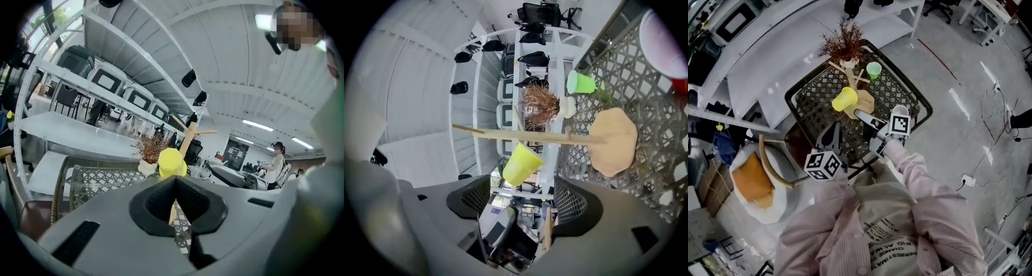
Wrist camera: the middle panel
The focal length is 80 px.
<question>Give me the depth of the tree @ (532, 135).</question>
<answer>Approximately 0.162 meters.</answer>
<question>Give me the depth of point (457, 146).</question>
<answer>Approximately 0.980 meters.</answer>
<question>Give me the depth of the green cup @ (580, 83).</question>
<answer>Approximately 0.175 meters.</answer>
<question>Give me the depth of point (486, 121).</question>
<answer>Approximately 1.017 meters.</answer>
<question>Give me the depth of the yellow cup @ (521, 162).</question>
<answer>Approximately 0.140 meters.</answer>
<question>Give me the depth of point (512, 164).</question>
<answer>Approximately 0.150 meters.</answer>
